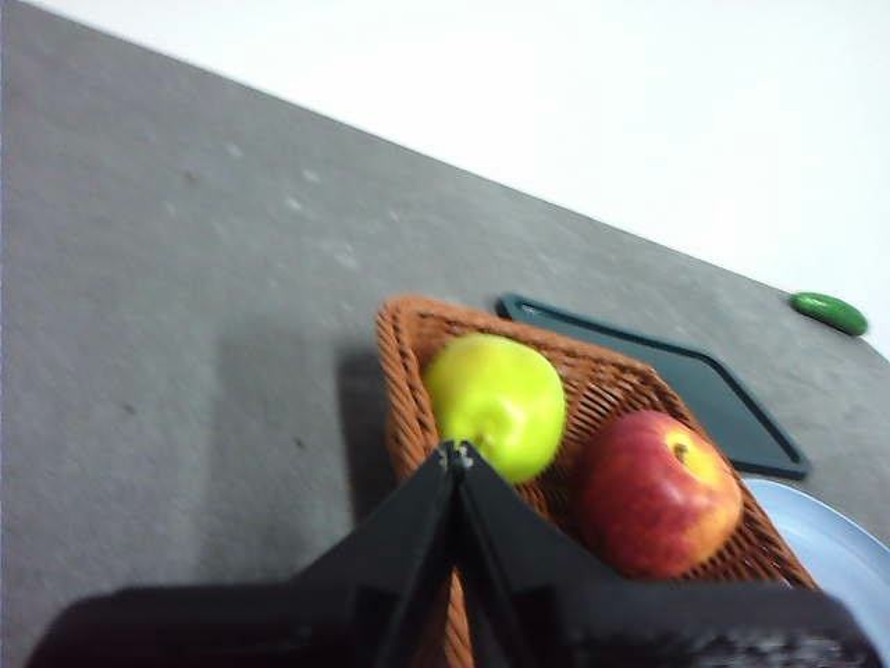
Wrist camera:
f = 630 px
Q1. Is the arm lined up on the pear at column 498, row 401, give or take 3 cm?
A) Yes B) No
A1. B

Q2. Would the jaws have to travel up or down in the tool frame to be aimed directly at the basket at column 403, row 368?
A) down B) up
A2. A

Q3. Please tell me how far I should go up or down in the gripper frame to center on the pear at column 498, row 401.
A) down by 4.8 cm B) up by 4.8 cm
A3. A

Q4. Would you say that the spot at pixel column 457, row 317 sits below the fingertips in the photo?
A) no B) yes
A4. A

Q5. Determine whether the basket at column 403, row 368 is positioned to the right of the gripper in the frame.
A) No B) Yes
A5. A

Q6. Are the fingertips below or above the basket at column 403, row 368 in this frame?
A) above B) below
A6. B

